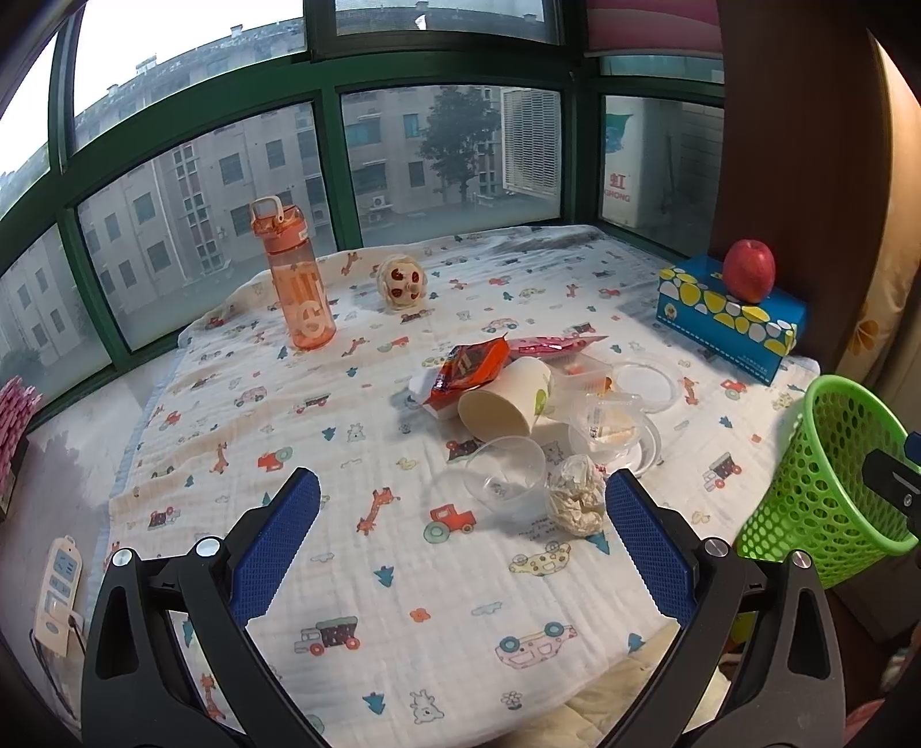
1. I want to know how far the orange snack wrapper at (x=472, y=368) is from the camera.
Somewhere near 31.7 cm.
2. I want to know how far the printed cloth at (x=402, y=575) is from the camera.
Somewhere near 24.2 cm.
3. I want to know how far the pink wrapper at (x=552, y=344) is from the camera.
Somewhere near 42.5 cm.
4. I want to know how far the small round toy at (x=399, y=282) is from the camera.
Somewhere near 53.9 cm.
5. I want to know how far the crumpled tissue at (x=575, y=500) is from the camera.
Somewhere near 24.4 cm.
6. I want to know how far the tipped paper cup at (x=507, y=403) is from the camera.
Somewhere near 30.4 cm.
